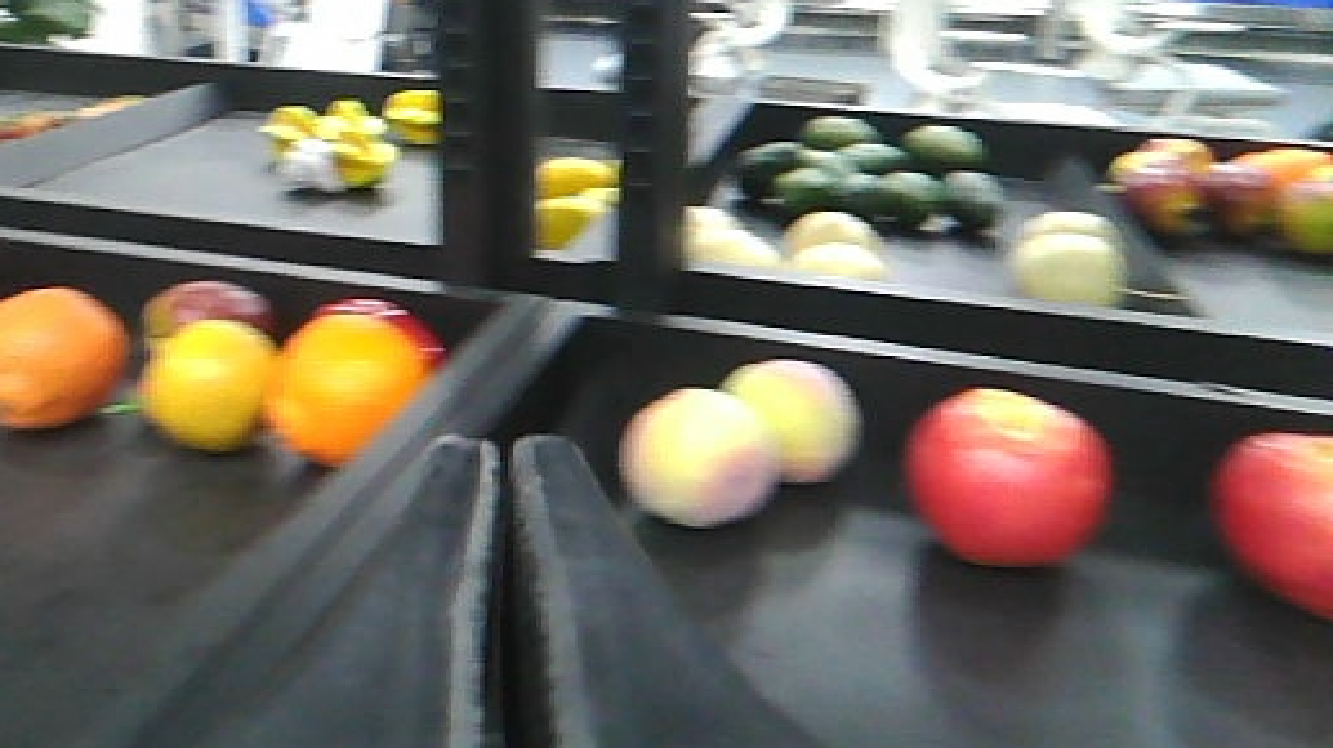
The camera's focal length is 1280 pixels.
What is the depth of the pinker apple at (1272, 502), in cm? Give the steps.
Real span ≈ 7.9 cm
Endpoints: (1272, 434), (1272, 591)
Apparent span = 591 − 434 = 157 px
Distance = focal length × real span / apparent span = 1280 × 7.9 / 157 = 64.4 cm
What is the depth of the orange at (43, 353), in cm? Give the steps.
Real span ≈ 9.0 cm
Endpoints: (43, 287), (43, 426)
Apparent span = 426 − 287 = 139 px
Distance = focal length × real span / apparent span = 1280 × 9.0 / 139 = 82.9 cm
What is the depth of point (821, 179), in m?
1.295
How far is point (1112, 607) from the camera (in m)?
0.656
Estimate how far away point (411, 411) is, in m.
0.710
